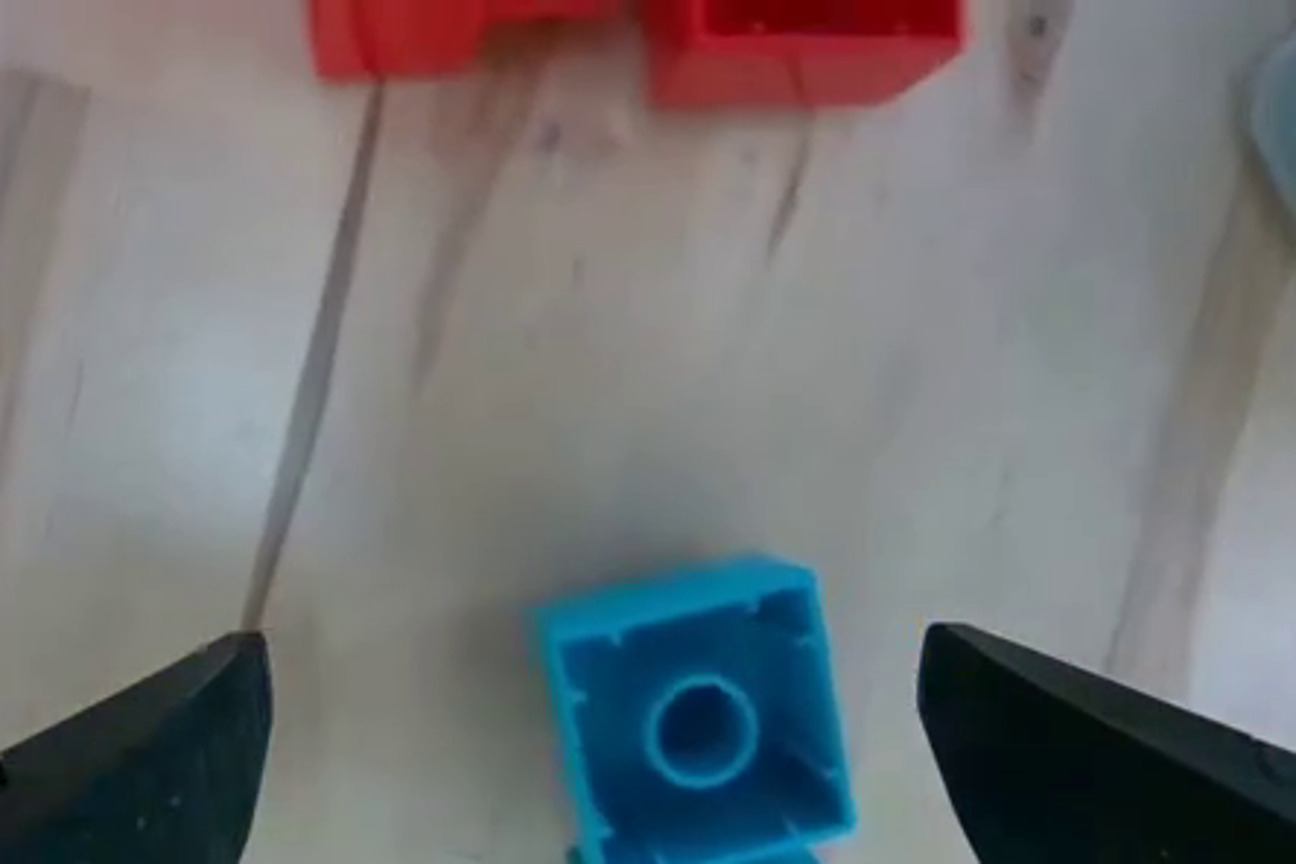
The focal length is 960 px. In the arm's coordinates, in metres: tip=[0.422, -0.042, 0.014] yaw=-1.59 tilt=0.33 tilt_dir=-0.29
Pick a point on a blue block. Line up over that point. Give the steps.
Blue block: pixel (687, 658)
Where the gripper would land: (620, 687)
Gap right in the picture ≈ 0.008 m
Gap up in the picture ≈ 0.003 m
Picture right, in the arm's axes = (cos(yaw), sin(yaw)) = (cos(-1.59), sin(-1.59)) = (-0.019, -1.000)
Picture up, in the arm's axes = (-sin(yaw), cos(yaw)) = (1.000, -0.019)
Move = gap right × picture right + gap up × picture up = 0.008 × (-0.019, -1.000) + 0.003 × (1.000, -0.019) = (0.003, -0.008) m
New position = tip + move = (0.422, -0.042) + (0.003, -0.008) = (0.425, -0.050) m
Length of the move = √(0.003² + (-0.008)²) = 0.009 m
Lined up to begin with (within 0.02 m)? 0.009 < 0.02, so yes
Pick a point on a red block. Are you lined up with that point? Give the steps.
Red block: pixel (745, 54)
Where the gripper would land: (620, 687)
Gap right in the picture ≈ 0.013 m
Gap up in the picture ≈ 0.071 m
Picture right, in the arm's axes = (cos(yaw), sin(yaw)) = (cos(-1.59), sin(-1.59)) = (-0.019, -1.000)
Picture up, in the arm's axes = (-sin(yaw), cos(yaw)) = (1.000, -0.019)
Move = gap right × picture right + gap up × picture up = 0.013 × (-0.019, -1.000) + 0.071 × (1.000, -0.019) = (0.071, -0.014) m
New position = tip + move = (0.422, -0.042) + (0.071, -0.014) = (0.493, -0.056) m
Length of the move = √(0.071² + (-0.014)²) = 0.072 m
Lined up (within 0.02 m)? 0.072 ≥ 0.02, so no
